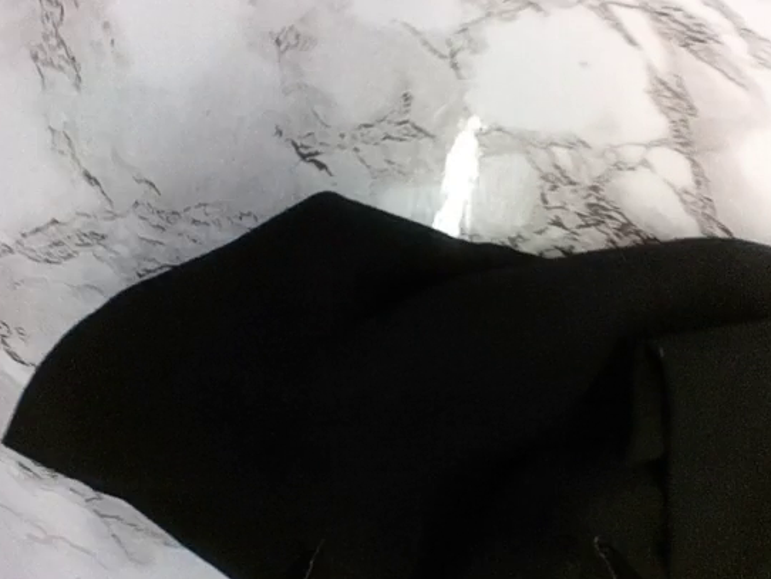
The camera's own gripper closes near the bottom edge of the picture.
Cam view up-or-down from the tool axis for the black cloth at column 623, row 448 - Up.
forward gap from the gripper tips along the tool axis to the black cloth - 1.6 centimeters.
left/right shift for the black cloth - Right 3.6 centimeters.
